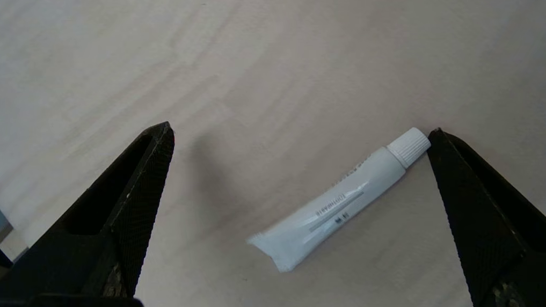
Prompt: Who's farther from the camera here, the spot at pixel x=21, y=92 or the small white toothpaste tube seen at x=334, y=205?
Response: The spot at pixel x=21, y=92.

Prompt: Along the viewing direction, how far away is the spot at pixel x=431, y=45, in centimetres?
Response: Roughly 11 centimetres.

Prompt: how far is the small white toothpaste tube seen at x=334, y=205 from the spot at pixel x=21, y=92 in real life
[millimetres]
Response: Roughly 141 millimetres.

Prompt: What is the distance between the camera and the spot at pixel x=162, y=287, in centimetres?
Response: Roughly 13 centimetres.

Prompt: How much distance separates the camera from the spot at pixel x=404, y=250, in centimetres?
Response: Roughly 11 centimetres.

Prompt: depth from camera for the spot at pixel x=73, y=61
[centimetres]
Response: Roughly 14 centimetres.

